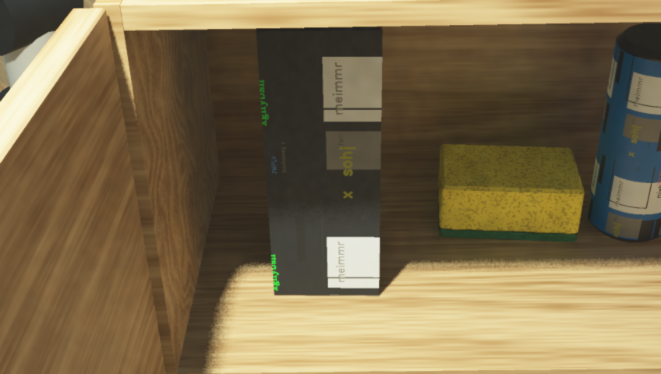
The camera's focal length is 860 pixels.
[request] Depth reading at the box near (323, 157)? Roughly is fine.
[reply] 47 cm.
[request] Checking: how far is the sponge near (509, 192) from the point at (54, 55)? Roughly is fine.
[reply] 32 cm.
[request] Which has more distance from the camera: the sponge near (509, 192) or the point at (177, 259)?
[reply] The sponge near (509, 192).
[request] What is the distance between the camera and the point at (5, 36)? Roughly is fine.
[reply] 108 cm.
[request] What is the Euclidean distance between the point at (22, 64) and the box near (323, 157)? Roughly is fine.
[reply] 79 cm.
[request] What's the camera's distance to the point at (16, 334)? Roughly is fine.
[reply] 26 cm.
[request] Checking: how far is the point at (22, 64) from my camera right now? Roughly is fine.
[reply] 113 cm.
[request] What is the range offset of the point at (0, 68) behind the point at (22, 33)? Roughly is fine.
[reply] 28 cm.
